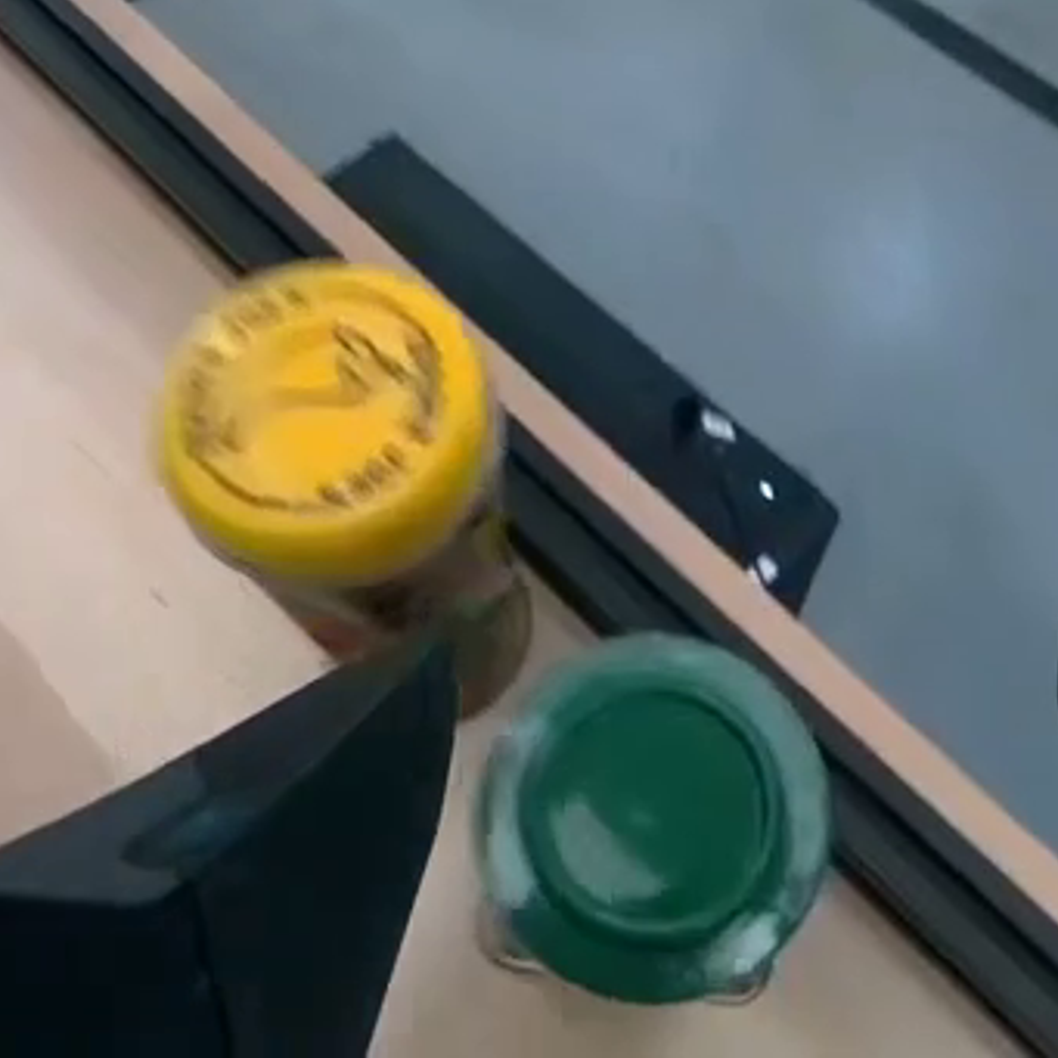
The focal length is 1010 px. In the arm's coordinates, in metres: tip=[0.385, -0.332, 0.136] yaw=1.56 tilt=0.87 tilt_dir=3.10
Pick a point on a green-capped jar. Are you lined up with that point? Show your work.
Green-capped jar: pixel (650, 811)
Going straight down, the gripper lands at: (726, 735)
Error right in the image ≈ -0.009 m
Error up in the image ≈ -0.009 m
Image right, in the arm's axes = (cos(yaw), sin(yaw)) = (cos(1.56), sin(1.56)) = (0.011, 1.000)
Image up, in the arm's axes = (-sin(yaw), cos(yaw)) = (-1.000, 0.011)
Move = error right × image right + error up × image up = -0.009 × (0.011, 1.000) + (-0.009) × (-1.000, 0.011) = (0.009, -0.009) m
Target = tip + move = (0.385, -0.332) + (0.009, -0.009) = (0.394, -0.341) m
Distance to move = √(0.009² + (-0.009)²) = 0.013 m
Lined up (within 0.02 m)? 0.013 < 0.02, so yes
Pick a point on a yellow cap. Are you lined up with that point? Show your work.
Yellow cap: pixel (327, 420)
Going straight down, the gripper lands at: (726, 735)
Error right in the image ≈ -0.056 m
Error up in the image ≈ 0.043 m
Image right, in the arm's axes = (cos(yaw), sin(yaw)) = (cos(1.56), sin(1.56)) = (0.011, 1.000)
Image up, in the arm's axes = (-sin(yaw), cos(yaw)) = (-1.000, 0.011)
Move = error right × image right + error up × image up = -0.056 × (0.011, 1.000) + 0.043 × (-1.000, 0.011) = (-0.044, -0.056) m
Target = tip + move = (0.385, -0.332) + (-0.044, -0.056) = (0.341, -0.388) m
Distance to move = √((-0.044)² + (-0.056)²) = 0.071 m
Lined up (within 0.02 m)? 0.071 ≥ 0.02, so no
